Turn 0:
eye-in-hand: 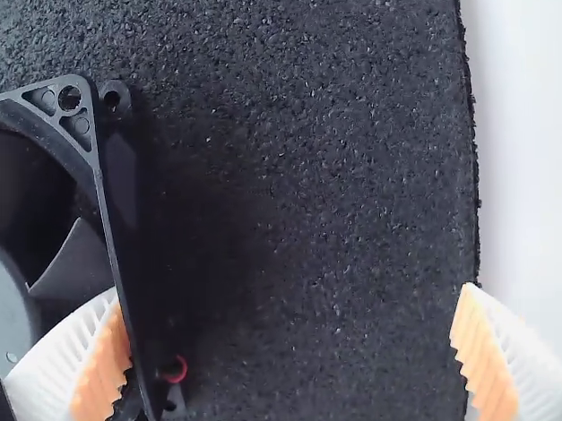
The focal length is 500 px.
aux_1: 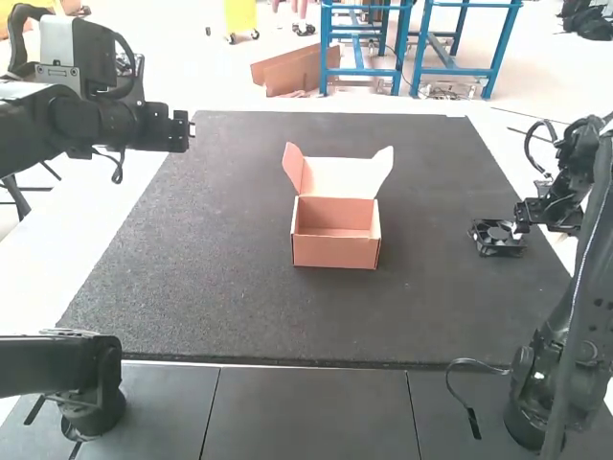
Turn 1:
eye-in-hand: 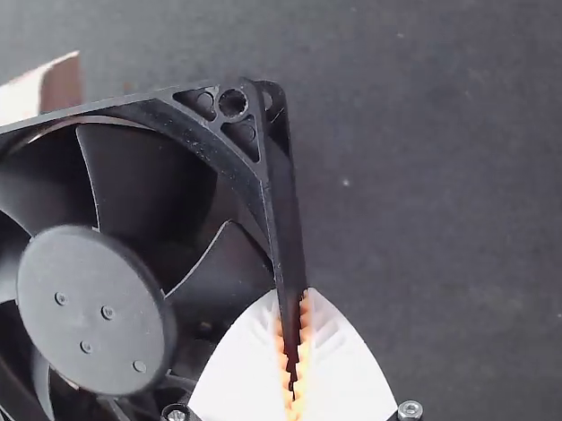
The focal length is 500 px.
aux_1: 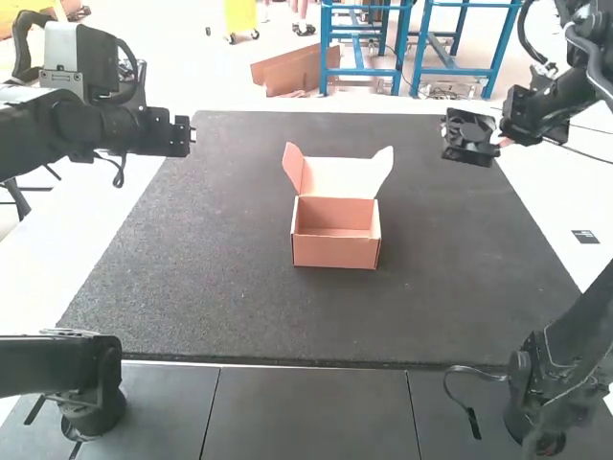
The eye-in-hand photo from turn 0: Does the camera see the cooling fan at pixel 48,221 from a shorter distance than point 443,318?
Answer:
yes
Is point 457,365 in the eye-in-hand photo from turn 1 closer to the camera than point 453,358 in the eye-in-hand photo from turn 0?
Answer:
no
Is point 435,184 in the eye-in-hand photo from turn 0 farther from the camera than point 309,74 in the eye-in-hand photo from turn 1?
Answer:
no
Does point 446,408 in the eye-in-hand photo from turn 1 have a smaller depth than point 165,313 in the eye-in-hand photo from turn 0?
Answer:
no
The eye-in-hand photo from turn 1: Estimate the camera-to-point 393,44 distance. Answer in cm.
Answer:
35 centimeters
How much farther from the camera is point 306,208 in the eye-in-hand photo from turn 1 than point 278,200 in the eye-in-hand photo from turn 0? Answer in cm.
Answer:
25 centimeters
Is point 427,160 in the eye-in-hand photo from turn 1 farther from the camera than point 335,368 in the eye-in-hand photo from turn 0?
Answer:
yes
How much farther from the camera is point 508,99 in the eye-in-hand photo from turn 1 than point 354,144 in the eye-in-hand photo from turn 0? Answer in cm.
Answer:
21 centimeters
